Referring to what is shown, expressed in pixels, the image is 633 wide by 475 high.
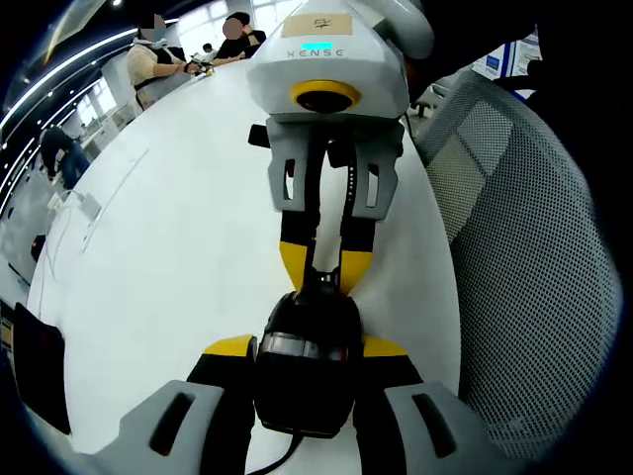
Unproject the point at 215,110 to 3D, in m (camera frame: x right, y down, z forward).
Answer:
(-0.257, -0.347, 0.433)

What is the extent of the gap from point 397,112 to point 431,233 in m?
0.15

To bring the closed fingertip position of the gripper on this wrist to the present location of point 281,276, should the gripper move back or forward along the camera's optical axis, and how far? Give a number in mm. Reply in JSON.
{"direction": "forward", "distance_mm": 66}

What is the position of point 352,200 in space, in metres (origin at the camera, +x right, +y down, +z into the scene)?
(0.026, -0.027, 0.133)

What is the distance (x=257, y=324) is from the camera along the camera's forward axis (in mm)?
159

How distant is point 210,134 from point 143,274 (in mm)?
302

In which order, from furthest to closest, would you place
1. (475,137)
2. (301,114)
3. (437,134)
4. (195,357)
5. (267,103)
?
1. (437,134)
2. (475,137)
3. (195,357)
4. (301,114)
5. (267,103)

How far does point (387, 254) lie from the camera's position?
0.608ft

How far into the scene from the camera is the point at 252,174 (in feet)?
0.84

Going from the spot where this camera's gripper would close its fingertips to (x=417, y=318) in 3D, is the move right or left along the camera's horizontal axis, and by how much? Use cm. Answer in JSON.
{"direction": "right", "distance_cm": 8.5}

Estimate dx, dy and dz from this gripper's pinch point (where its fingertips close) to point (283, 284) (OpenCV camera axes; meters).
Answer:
(-0.028, -0.022, 0.062)

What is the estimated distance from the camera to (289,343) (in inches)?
3.07

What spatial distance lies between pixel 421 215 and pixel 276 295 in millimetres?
170

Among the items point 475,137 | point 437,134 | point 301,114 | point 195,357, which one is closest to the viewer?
point 301,114

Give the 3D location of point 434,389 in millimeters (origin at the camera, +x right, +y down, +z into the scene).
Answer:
(43, 52, 50)

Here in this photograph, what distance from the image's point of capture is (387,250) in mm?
188

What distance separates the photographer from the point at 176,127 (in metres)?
0.42

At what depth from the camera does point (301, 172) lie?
0.429 ft

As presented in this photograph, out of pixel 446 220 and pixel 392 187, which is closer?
pixel 392 187

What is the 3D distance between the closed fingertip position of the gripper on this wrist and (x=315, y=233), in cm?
7.3

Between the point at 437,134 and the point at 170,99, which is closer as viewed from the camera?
the point at 437,134

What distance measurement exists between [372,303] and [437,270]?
73 millimetres

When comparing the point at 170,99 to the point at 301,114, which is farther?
the point at 170,99

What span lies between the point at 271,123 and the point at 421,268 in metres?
0.17

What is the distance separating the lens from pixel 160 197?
0.26m

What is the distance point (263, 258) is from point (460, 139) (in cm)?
28.1

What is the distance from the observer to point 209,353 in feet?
0.26
